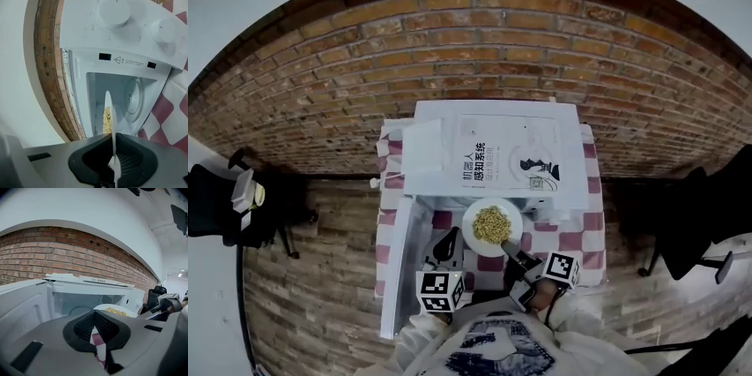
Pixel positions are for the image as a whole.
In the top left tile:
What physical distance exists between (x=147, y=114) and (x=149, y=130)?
0.238 ft

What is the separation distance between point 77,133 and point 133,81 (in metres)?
1.04

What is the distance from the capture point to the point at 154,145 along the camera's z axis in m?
0.04

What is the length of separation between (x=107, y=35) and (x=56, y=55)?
1.732ft

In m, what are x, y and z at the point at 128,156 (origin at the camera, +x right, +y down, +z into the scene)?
(0.036, 0.077, 0.063)

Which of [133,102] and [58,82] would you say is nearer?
[133,102]

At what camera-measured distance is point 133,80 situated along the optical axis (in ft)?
0.97

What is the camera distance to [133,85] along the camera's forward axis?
0.28 metres

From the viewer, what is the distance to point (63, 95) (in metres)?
0.66

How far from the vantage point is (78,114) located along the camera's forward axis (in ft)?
0.71

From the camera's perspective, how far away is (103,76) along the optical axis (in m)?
0.42

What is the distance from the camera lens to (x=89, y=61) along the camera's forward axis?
5.43 inches

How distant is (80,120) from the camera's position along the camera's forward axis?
23.0 cm

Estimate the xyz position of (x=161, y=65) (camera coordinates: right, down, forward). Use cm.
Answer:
(14.9, -7.3, 11.3)

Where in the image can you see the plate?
(113,117)

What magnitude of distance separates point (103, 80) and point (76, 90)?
281 mm

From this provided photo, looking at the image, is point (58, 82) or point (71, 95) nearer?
point (71, 95)

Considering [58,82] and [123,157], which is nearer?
[123,157]
